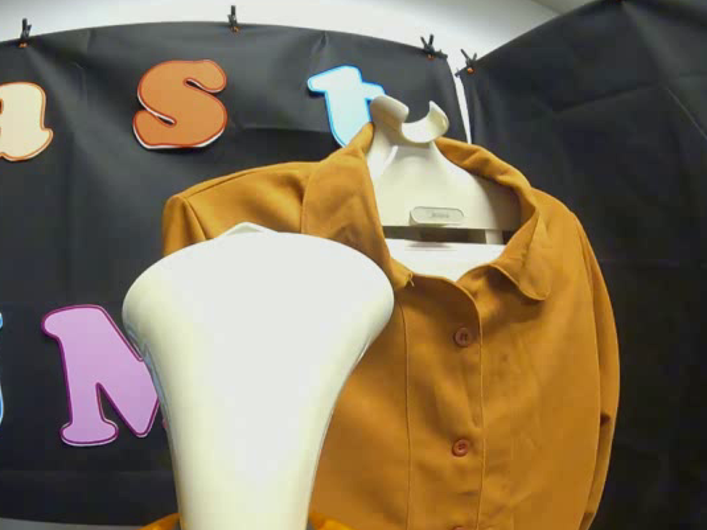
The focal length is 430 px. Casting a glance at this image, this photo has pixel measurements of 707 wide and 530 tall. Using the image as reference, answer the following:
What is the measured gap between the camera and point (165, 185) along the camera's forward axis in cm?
79.2

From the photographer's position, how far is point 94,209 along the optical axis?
2.345ft

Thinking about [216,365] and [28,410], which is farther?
[28,410]

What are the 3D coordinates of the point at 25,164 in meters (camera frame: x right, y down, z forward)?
(-0.615, -0.261, 0.656)

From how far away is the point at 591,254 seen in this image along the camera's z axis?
1.346 ft

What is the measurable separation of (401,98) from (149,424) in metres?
1.10

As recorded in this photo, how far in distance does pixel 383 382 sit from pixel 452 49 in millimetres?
1381

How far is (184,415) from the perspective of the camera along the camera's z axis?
11.1 cm

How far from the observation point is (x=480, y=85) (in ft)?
4.03

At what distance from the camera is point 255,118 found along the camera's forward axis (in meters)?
0.90

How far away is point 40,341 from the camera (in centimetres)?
63.4

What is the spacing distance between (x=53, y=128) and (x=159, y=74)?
0.27 meters

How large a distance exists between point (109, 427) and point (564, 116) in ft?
4.34

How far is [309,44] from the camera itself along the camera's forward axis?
3.310ft

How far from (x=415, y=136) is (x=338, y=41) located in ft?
2.94

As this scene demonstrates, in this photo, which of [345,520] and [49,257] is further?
[49,257]

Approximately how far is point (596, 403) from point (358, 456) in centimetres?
25.1

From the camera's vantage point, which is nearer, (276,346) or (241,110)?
(276,346)

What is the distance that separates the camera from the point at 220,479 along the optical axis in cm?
10.1

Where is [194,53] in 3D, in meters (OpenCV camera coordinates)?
(-0.323, -0.585, 0.856)

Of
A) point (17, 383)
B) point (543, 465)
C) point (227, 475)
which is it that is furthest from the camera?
point (17, 383)

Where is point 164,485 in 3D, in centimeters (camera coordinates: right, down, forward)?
(-35.9, 50.3, 69.5)

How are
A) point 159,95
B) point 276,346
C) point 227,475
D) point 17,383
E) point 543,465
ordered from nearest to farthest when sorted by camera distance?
point 227,475
point 276,346
point 543,465
point 17,383
point 159,95
